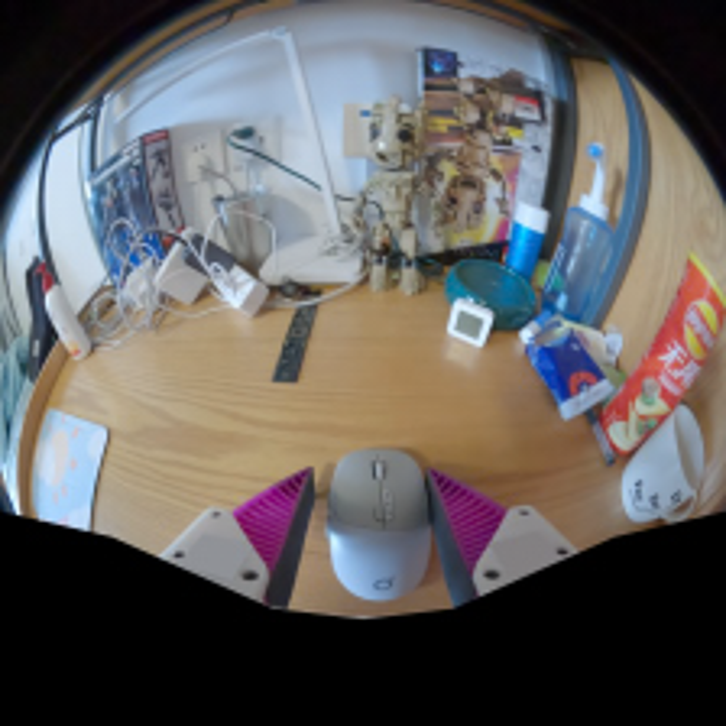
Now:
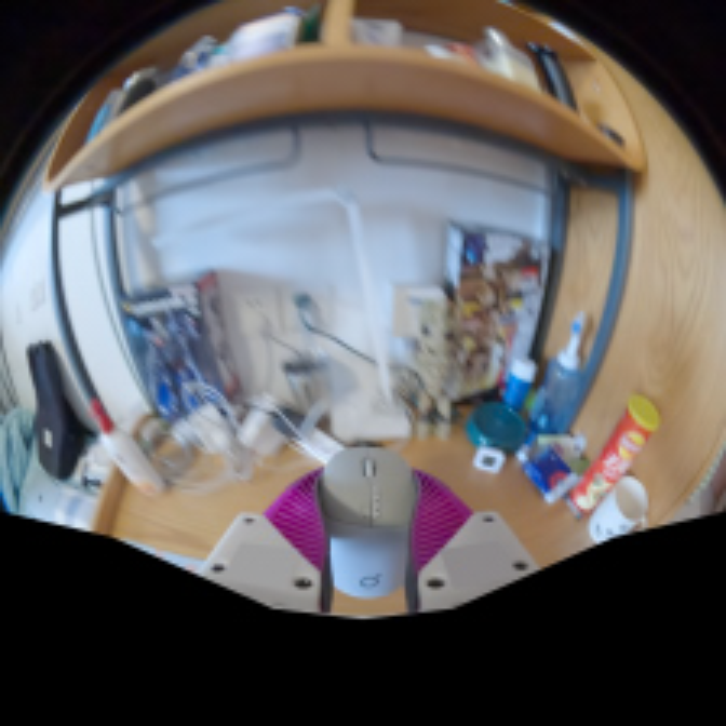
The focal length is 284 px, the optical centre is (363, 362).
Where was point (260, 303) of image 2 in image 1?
[205, 146]
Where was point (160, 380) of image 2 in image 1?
[109, 243]
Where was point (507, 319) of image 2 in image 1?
[502, 148]
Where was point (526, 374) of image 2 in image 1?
[537, 222]
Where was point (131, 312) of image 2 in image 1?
[93, 185]
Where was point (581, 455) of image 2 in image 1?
[617, 363]
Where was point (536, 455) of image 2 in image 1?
[548, 340]
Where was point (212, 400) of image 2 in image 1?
[149, 251]
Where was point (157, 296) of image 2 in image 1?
[112, 161]
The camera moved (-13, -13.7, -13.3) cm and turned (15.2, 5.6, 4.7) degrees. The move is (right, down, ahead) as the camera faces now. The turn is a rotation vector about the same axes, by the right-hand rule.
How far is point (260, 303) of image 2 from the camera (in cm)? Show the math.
Same point in image 1: (205, 146)
Lens distortion: too large to triangulate
Depth by eye ~ 48.3 cm
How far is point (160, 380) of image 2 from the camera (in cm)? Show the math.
Same point in image 1: (109, 243)
Lens distortion: too large to triangulate
Depth by eye ~ 45.5 cm
